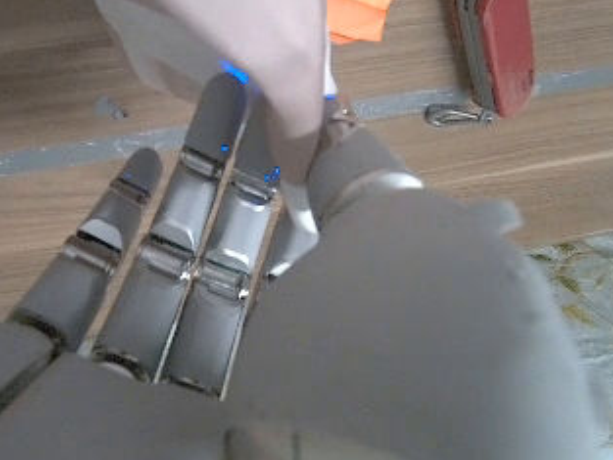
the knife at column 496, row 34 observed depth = 295 mm.
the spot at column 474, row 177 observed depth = 476 mm.
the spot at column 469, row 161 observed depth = 454 mm.
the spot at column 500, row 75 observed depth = 321 mm.
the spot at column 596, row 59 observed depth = 405 mm.
